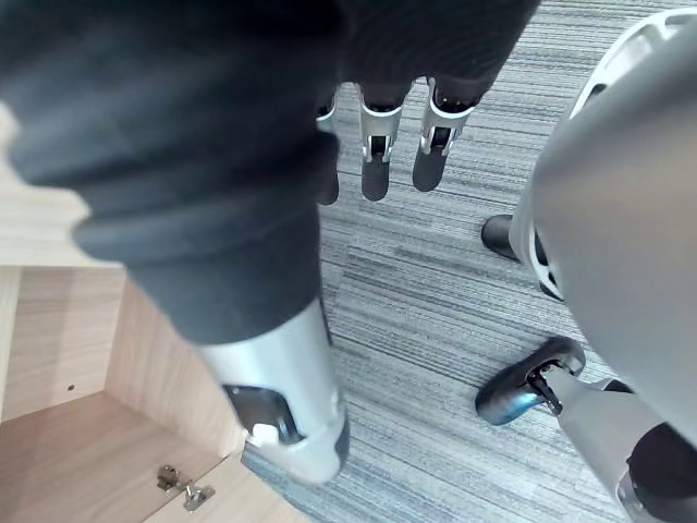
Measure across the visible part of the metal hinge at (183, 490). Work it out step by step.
Actual size ~ 9.8 cm
Edge pixels: (156, 476), (205, 501)
Apparent size = sqrt((205 - 156)**2 + (501 - 476)**2) = 55 px
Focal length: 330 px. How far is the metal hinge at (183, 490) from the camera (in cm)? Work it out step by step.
Depth = focal length * actual size / apparent size = 330 * 9.8 / 55 = 58.8 cm
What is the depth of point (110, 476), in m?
0.564
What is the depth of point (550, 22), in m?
0.548
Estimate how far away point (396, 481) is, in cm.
63.9
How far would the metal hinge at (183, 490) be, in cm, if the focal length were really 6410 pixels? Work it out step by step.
Depth = focal length * actual size / apparent size = 6410 * 9.8 / 55 = 1142.1 cm
